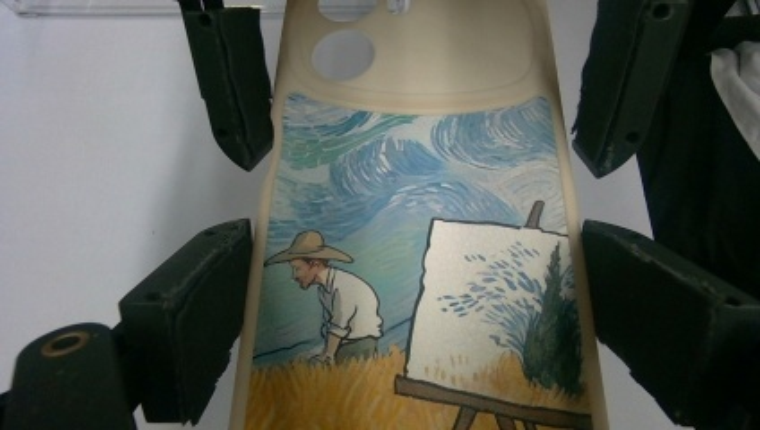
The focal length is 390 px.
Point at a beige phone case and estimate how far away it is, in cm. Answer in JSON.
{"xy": [418, 314], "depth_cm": 8.0}
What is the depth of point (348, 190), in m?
0.088
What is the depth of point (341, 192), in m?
0.088
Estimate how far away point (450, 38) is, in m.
0.101
